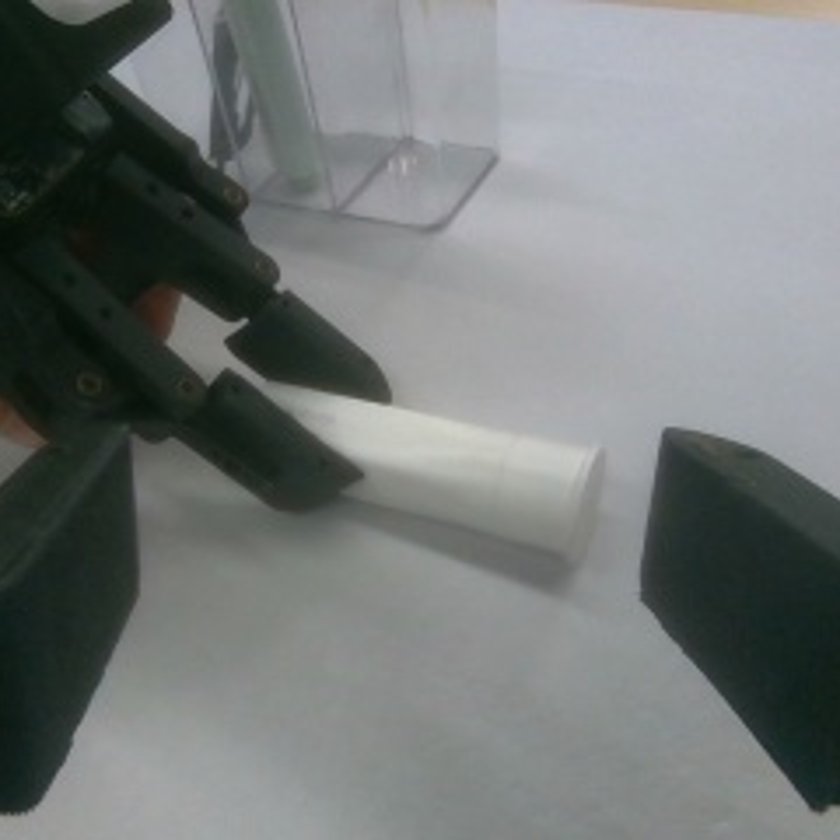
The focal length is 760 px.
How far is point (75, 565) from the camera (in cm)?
7.6
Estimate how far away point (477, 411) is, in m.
0.21
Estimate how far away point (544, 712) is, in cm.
15.4
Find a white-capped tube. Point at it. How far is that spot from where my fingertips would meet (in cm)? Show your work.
Where the fingertips would meet: pixel (380, 478), depth ≈ 11.2 cm
White-capped tube: pixel (509, 484), depth ≈ 16.3 cm
Ahead = object depth - fingertip depth = 16.3 - 11.2 = 5.1 cm
Right of the fingertips ≈ 3.2 cm
Down from the fingertips ≈ 0.5 cm
Total distance = √(ahead² + right² + down²) = √(5.1² + 3.2² + 0.5²) = 6.0 cm
